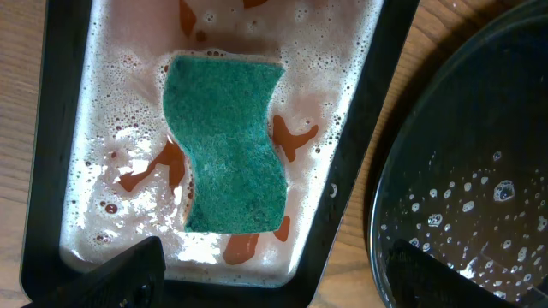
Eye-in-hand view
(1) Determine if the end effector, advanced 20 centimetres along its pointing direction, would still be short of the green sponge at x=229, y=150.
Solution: No.
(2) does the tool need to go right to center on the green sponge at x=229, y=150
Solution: No.
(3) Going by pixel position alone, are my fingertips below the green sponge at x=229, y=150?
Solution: Yes.
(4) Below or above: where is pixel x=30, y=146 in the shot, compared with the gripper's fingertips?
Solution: Above.
